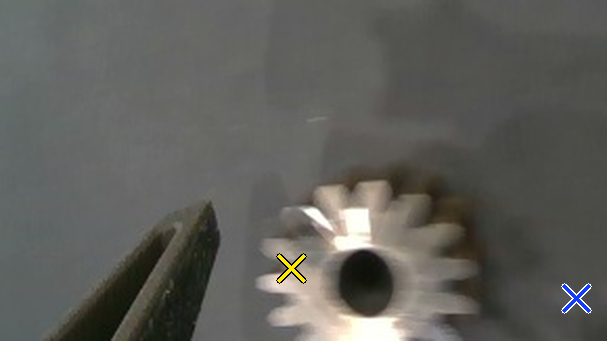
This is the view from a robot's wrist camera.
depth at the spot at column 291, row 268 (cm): 14.7
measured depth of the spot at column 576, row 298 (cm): 15.1
